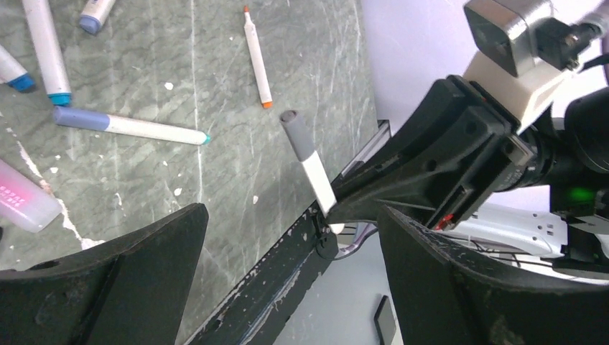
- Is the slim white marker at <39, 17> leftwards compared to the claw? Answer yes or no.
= yes
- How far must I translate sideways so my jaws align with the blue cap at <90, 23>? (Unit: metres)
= 0.143 left
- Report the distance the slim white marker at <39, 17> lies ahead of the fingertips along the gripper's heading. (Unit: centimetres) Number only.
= 11.2
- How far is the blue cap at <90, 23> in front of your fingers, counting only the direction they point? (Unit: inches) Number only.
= 5.2
